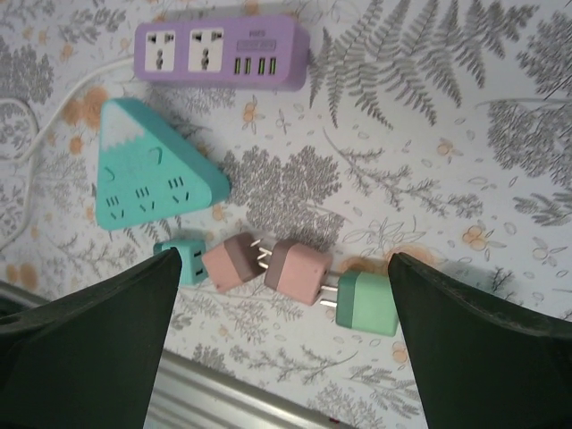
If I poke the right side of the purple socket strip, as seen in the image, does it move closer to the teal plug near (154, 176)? yes
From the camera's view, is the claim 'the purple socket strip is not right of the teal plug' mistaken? yes
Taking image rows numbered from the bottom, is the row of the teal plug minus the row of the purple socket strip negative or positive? negative
